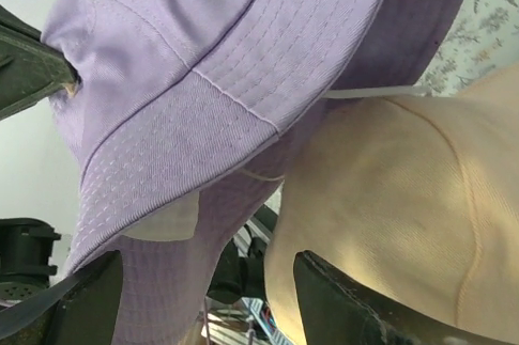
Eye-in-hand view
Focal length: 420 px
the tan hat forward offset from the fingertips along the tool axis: 1.1 inches.
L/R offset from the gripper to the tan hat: Right 3.4 inches.
